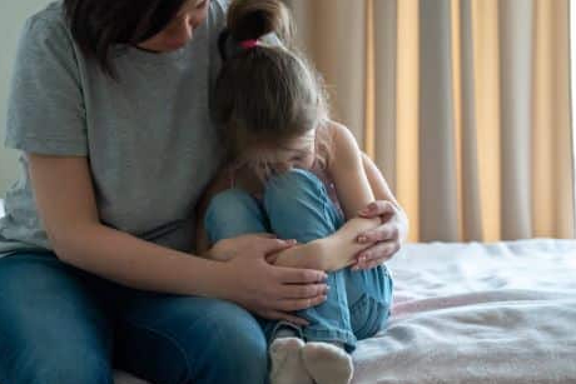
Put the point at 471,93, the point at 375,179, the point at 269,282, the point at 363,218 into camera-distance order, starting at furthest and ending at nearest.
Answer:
the point at 471,93 → the point at 375,179 → the point at 363,218 → the point at 269,282

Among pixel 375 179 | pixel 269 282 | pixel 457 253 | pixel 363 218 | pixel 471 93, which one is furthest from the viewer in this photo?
pixel 471 93

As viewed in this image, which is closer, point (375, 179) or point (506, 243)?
point (375, 179)

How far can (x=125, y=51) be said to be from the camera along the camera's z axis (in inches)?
43.3

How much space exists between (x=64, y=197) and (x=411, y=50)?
1.95 m

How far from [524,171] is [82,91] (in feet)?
6.25

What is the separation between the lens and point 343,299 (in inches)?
39.0

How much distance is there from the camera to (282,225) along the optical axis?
1.04 m

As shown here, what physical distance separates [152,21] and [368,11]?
1.84m

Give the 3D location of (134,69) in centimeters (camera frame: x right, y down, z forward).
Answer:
(-24, -19, 110)

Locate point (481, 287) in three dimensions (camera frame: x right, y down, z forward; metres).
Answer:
(0.39, 0.19, 1.45)

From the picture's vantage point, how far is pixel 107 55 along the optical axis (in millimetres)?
1038

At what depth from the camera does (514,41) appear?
101 inches

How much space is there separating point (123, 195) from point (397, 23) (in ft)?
6.08

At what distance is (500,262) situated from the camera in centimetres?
179

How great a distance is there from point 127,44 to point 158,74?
72 mm

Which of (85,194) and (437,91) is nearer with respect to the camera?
(85,194)

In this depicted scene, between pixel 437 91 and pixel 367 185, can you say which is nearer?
pixel 367 185

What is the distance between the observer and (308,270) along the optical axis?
0.95 meters

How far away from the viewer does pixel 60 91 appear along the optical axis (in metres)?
1.02

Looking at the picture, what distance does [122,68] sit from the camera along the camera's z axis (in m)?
1.09

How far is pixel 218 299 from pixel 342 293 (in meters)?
0.18

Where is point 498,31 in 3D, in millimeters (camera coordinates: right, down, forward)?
(766, -581, 2591)
